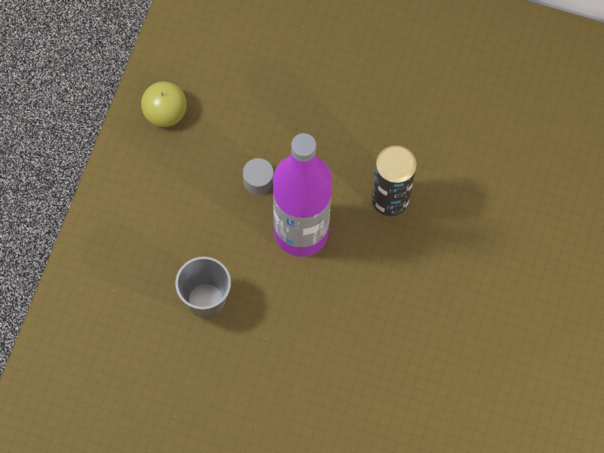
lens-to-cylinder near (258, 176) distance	2.19 m
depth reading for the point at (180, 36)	2.30 m
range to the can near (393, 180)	2.08 m
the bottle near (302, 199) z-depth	2.00 m
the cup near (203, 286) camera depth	2.16 m
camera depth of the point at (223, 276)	2.11 m
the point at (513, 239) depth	2.20 m
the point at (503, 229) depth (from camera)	2.20 m
